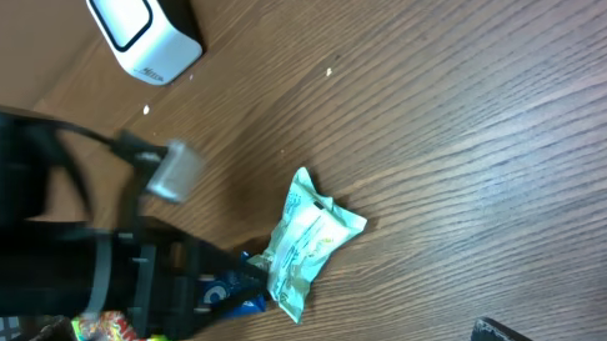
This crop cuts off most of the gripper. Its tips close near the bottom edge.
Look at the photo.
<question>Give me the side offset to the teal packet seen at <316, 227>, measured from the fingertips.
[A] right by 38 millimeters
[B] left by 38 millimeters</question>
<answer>A</answer>
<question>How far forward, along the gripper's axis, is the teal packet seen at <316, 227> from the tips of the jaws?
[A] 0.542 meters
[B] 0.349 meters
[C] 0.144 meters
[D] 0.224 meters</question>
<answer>D</answer>
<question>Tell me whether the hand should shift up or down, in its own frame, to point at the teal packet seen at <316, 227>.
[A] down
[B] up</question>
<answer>A</answer>
